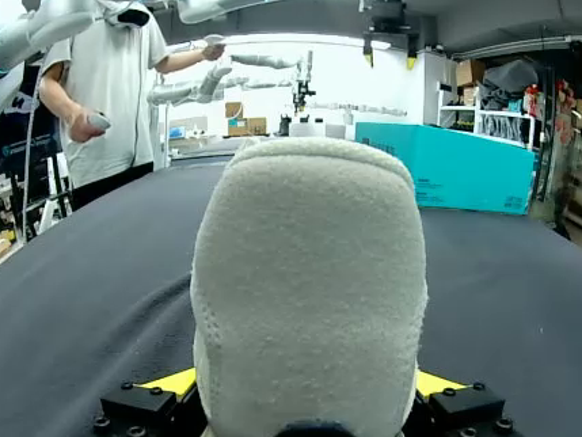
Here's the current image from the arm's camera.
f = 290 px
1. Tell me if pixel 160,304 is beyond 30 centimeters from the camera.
Nope
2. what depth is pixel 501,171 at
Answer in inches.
About 16.8 inches
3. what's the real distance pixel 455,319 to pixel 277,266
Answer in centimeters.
About 17.6 centimeters
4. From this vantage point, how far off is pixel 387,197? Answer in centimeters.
About 6.8 centimeters
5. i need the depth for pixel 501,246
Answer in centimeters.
About 30.4 centimeters
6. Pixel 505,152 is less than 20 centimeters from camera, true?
Nope
